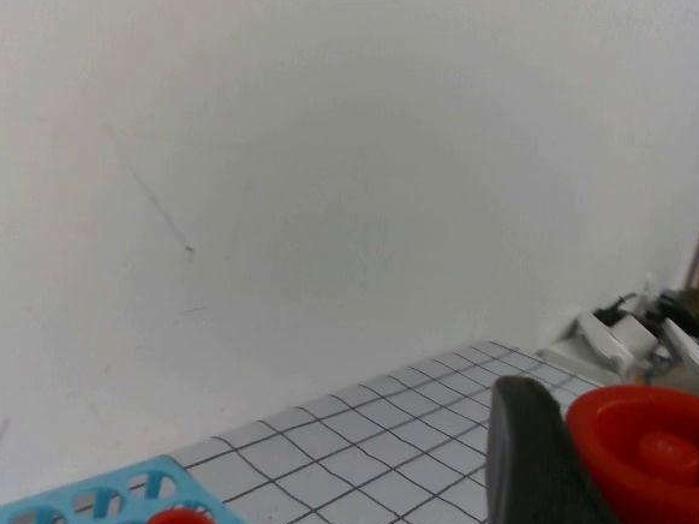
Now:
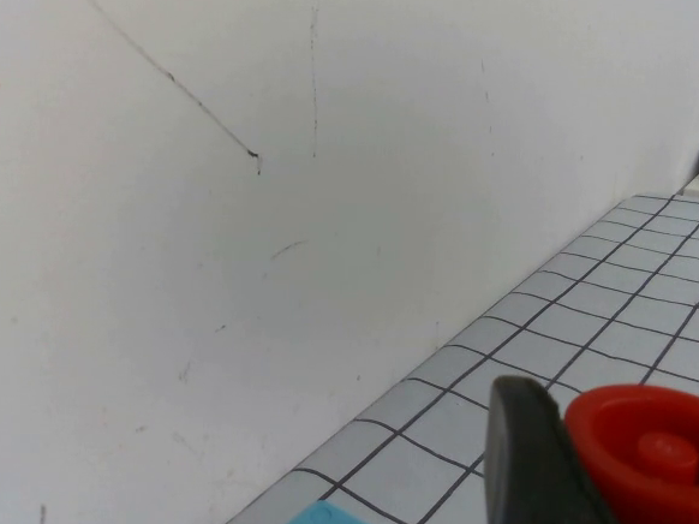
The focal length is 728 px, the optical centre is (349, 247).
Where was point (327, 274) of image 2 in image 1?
[219, 333]
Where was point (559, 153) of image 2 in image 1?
[423, 294]
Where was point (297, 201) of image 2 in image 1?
[210, 281]
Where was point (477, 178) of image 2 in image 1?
[349, 297]
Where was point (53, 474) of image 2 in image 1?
[13, 404]
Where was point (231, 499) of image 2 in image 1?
[113, 460]
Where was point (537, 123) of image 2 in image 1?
[407, 270]
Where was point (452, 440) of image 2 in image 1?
[273, 466]
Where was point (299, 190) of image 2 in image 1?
[214, 275]
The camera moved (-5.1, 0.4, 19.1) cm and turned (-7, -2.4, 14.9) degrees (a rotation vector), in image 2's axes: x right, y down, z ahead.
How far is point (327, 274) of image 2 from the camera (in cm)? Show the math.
In image 1: (219, 333)
Lens distortion: small
Corrected for the turn = (219, 333) rotated by (7, 2.4, -14.9) degrees = (266, 270)
Disparity in x = 266 - 327 = -61 px
Pixels from centre = 266 - 349 = -83 px
Depth = (focal length * move right - pixels from centre * move ahead) / disparity = (728 * (-5.1) - (-83) * 19.1) / (-61) = (-3712.8 - (-1585.3)) / (-61) = -2127.5 / (-61) = 34.9 cm
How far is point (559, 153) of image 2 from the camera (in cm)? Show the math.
In image 1: (423, 294)
Lens distortion: small
Corrected for the turn = (423, 294) rotated by (7, 2.4, -14.9) degrees = (452, 181)
Disparity in x = 452 - 559 = -107 px
Pixels from centre = 452 - 349 = 103 px
Depth = (focal length * move right - pixels from centre * move ahead) / disparity = (728 * (-5.1) - 103 * 19.1) / (-107) = (-3712.8 - 1967.3) / (-107) = -5680.1 / (-107) = 53.1 cm
